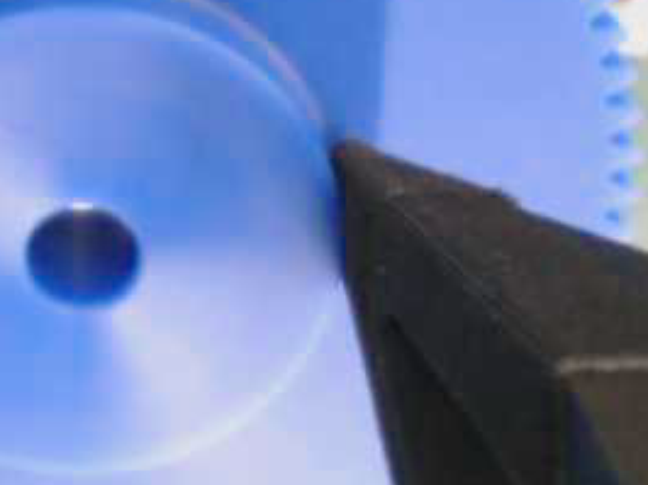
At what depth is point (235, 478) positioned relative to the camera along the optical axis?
7.23 inches

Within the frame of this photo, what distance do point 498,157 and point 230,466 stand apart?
47 mm

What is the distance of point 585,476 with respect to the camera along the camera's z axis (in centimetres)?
9.8

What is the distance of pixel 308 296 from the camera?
0.536ft

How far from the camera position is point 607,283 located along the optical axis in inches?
4.55

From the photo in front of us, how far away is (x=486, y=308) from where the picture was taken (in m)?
0.11

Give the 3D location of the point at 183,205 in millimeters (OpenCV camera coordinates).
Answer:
(-14, -4, 157)

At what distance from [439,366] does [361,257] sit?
0.086 feet

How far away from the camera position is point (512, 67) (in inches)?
6.73

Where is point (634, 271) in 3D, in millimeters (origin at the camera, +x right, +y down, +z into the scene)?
(23, 2, 119)

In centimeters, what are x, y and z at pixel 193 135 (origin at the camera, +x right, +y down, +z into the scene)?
(-1.3, -1.1, 15.4)

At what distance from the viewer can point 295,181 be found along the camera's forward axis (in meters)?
0.16

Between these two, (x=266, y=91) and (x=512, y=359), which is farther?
(x=266, y=91)

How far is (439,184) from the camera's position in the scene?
0.14 metres

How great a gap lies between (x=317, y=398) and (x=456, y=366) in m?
0.06

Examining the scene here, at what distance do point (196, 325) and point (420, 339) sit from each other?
0.04 m

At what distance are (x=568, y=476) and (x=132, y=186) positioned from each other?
0.07 m

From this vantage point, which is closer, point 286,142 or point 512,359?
point 512,359

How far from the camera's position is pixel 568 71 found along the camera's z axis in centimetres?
17.2
